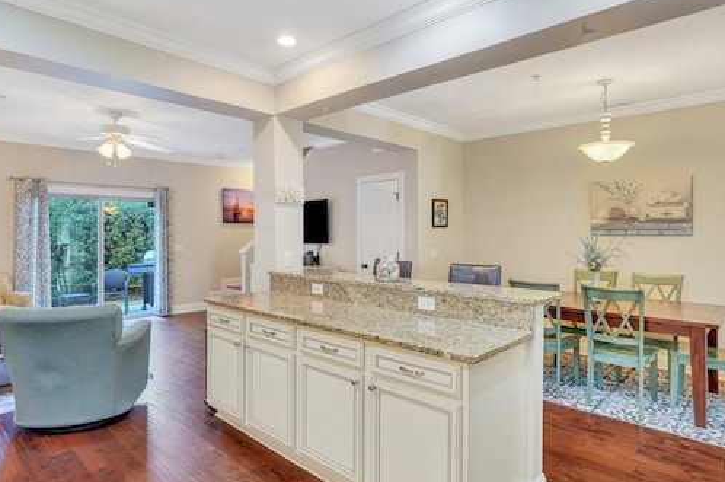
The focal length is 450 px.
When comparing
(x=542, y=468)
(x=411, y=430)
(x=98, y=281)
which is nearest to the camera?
(x=411, y=430)

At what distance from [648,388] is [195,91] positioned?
4546 mm

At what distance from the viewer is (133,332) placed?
11.5 ft

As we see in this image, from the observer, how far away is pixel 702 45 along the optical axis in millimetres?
3331

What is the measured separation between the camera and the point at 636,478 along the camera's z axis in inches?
103

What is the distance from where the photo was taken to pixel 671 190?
466cm

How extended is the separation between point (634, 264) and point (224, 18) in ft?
15.3

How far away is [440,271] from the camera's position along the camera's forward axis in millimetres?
5941

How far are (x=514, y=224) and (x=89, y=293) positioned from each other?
664cm

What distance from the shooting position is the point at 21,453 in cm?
286

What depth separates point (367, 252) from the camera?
20.8 ft

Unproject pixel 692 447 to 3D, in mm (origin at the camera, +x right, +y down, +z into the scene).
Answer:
(2158, 1354, 2971)

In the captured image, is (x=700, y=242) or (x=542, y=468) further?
(x=700, y=242)

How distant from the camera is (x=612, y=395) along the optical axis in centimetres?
390

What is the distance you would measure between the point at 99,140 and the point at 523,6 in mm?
6181

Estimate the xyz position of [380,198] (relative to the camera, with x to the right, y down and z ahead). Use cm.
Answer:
(25, -57, 614)

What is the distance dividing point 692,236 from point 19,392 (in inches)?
237

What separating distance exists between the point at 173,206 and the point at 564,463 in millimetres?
7184

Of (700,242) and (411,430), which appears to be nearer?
(411,430)

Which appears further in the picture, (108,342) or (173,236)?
(173,236)

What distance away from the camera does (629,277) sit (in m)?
4.98

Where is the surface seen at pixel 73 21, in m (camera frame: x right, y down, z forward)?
(-1.77, -1.35, 2.74)

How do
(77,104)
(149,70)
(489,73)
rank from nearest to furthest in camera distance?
(149,70)
(489,73)
(77,104)
